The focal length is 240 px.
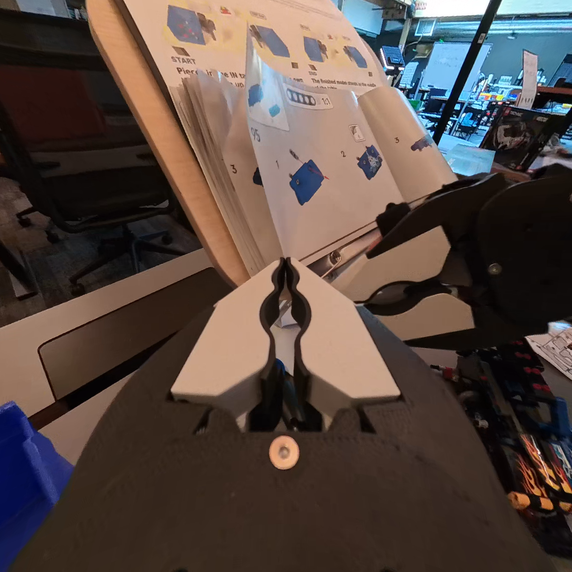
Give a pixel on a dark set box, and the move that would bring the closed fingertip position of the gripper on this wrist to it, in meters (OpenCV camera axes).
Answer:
(520, 133), offset (1.303, -0.835, 1.184)

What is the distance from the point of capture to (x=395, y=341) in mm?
80

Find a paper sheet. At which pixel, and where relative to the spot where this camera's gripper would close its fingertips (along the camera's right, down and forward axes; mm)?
[553,349], offset (393, 109, 201)

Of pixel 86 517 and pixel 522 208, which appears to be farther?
pixel 522 208

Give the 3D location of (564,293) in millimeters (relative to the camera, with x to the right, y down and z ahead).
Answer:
(136, 3, 117)

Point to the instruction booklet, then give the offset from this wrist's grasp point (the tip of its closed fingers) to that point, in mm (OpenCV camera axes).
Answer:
(325, 185), offset (31, -63, 36)

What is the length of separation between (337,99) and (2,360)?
1.530 feet

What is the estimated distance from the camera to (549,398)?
0.21 m

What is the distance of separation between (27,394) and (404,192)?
452 millimetres

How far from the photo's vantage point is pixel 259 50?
0.635 feet

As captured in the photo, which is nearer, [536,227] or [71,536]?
[71,536]

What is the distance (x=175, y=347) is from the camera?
78 millimetres

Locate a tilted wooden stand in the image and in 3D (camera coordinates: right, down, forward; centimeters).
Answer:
[169,153], at (-7.0, -8.0, 14.4)

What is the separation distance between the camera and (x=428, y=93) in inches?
186.52

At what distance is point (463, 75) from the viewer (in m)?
1.19

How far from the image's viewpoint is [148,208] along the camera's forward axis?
118.6 cm

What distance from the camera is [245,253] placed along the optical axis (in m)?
0.15

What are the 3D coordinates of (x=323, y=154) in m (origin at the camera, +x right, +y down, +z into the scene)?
(0.030, -0.105, 0.192)

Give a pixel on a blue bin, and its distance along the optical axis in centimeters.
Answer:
[21, 464], 18.1 centimeters

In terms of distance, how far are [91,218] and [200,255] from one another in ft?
3.14

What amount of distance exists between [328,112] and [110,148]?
3.699 ft

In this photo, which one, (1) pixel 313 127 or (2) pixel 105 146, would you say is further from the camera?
(2) pixel 105 146
